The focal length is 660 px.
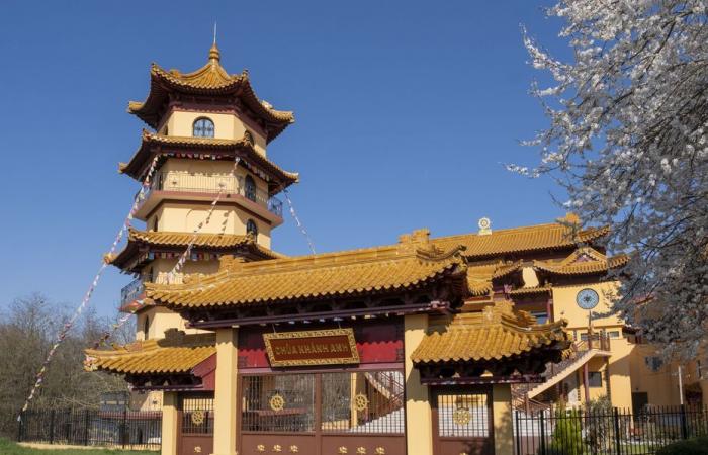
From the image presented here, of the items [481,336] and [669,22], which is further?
[481,336]

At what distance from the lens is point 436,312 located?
1362 cm

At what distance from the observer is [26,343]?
111 ft

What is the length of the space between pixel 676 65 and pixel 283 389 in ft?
35.8

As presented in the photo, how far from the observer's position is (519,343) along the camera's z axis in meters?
12.4

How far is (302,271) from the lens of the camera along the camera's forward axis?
621 inches

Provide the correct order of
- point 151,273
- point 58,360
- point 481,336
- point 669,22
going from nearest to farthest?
point 669,22 → point 481,336 → point 151,273 → point 58,360

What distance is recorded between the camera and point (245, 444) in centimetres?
1514

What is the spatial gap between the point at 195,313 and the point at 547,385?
55.0 feet

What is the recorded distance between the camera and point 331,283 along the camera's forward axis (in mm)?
14430

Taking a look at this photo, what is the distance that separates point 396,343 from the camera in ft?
45.8

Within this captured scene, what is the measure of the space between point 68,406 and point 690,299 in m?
31.4

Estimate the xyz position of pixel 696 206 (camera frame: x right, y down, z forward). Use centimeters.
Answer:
(409, -25, 784)

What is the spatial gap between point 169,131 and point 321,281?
16.2 metres

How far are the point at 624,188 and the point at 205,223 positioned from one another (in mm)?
22012

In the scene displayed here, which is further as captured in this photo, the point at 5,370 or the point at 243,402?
the point at 5,370

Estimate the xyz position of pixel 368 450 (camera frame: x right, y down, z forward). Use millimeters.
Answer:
(309, 4703, 13836)

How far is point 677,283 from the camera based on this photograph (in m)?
9.05

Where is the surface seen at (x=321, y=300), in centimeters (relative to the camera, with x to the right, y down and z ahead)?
(-71, 159, 1423)

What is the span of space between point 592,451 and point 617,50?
15.8m

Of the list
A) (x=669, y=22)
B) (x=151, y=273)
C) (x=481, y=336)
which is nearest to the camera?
(x=669, y=22)

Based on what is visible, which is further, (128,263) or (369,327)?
(128,263)

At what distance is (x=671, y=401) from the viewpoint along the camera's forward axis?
34062 millimetres
